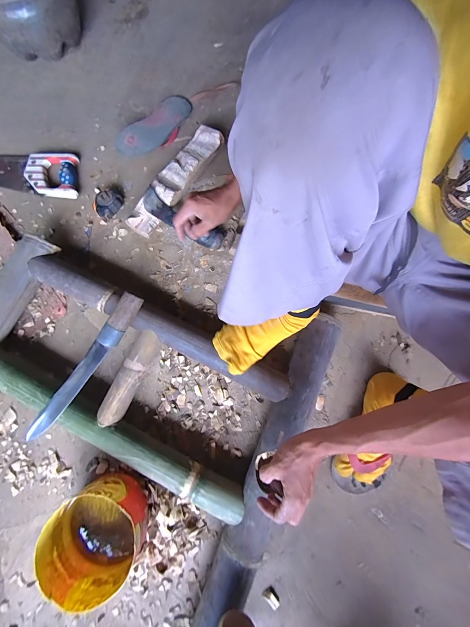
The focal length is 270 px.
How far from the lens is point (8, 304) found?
0.531 metres

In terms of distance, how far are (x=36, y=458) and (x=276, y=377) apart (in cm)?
49.3

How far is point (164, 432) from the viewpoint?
56.5cm

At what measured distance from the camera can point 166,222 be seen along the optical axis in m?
0.591

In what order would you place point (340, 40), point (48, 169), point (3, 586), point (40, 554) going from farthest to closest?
point (48, 169), point (3, 586), point (40, 554), point (340, 40)

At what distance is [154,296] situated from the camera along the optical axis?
60.1 centimetres

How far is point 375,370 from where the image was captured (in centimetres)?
59.9

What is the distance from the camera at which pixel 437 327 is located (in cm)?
36.2

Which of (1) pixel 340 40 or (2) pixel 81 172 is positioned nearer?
(1) pixel 340 40

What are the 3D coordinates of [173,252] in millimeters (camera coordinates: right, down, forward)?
(-147, -148, 624)

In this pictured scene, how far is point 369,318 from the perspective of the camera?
2.012 feet

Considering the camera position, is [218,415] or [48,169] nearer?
[218,415]

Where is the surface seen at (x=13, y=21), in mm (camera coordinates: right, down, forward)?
(-533, -700, 571)

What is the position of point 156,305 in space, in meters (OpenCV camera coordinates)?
(-0.175, -0.023, 0.592)

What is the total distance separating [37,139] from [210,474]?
0.887 m

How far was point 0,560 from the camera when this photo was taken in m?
0.521

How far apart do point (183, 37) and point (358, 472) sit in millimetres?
1117

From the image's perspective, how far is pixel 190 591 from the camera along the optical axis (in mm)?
522

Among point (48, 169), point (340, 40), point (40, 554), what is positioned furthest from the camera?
point (48, 169)

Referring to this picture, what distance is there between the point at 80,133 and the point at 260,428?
0.831 metres

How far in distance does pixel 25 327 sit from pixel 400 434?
698mm

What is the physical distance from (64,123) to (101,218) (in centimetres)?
29.6

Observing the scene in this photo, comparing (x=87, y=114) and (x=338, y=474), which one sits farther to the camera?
(x=87, y=114)
